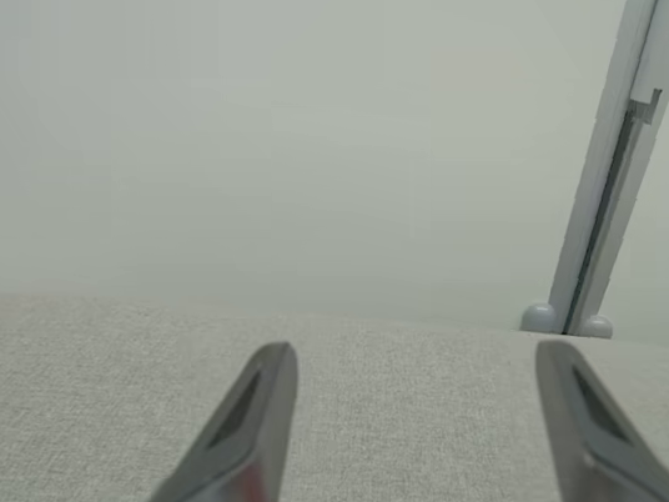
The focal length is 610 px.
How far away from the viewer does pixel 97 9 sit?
661mm

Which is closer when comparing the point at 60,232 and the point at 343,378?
the point at 343,378

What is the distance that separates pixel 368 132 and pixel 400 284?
0.18m

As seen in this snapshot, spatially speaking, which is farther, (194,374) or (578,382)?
(194,374)

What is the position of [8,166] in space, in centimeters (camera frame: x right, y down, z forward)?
(-35.4, -9.0, 73.7)

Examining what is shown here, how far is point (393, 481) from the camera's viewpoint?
0.855 feet

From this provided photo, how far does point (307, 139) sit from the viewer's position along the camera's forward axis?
685 mm

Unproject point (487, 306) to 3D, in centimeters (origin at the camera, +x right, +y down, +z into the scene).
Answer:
(19.0, 6.8, 73.5)

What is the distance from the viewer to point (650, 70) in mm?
601

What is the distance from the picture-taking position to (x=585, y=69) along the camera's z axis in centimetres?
61.9

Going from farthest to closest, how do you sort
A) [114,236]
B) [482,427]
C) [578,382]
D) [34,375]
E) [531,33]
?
[114,236] → [531,33] → [34,375] → [482,427] → [578,382]

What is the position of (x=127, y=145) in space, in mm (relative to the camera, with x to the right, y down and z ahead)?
(-218, -112, 713)

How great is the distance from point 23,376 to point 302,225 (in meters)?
0.42

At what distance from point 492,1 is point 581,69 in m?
0.11

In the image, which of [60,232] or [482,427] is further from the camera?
[60,232]

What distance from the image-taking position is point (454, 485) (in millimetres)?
259

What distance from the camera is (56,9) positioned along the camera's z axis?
2.187 feet

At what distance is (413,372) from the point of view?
0.35m

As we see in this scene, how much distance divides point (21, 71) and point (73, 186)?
0.12 meters

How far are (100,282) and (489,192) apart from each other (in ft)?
1.55

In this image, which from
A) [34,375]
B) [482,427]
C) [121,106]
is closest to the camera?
[482,427]

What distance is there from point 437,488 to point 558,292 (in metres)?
0.52

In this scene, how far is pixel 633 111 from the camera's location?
62.7cm
